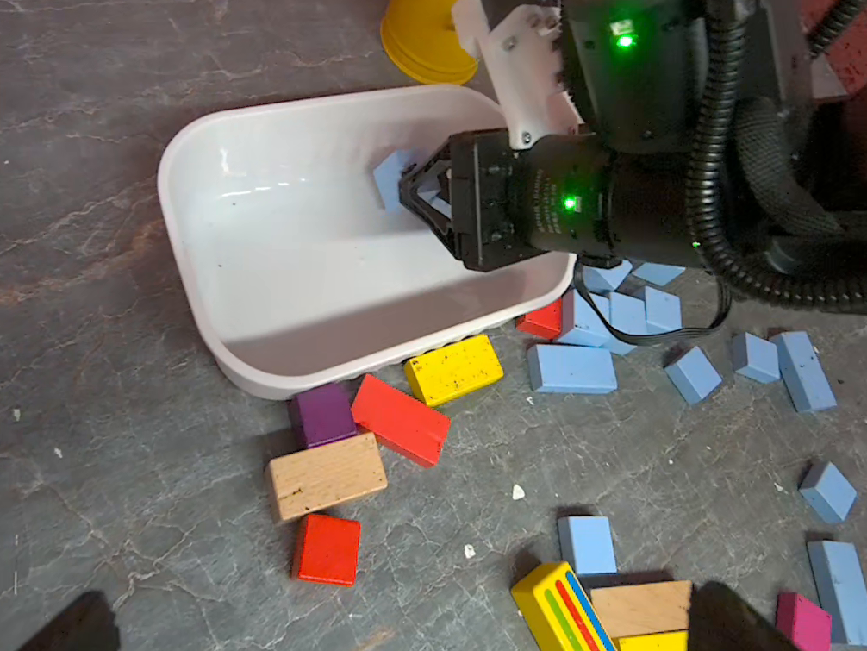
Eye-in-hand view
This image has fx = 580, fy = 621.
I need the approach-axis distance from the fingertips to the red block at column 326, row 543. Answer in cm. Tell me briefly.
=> About 14.7 cm, forward only.
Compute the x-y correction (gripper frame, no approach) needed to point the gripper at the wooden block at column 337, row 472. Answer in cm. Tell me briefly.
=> Move the gripper 3.5 cm left and 13.6 cm down.
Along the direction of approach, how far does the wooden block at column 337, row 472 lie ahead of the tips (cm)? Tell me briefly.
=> 17.4 cm ahead.
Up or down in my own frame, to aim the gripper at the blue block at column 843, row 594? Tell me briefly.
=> Shift down.
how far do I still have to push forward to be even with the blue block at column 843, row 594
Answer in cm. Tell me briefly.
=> Roughly 20.0 cm.
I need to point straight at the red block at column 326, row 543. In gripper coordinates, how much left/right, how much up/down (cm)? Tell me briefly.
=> Move the gripper 3.9 cm left and 15.5 cm down.
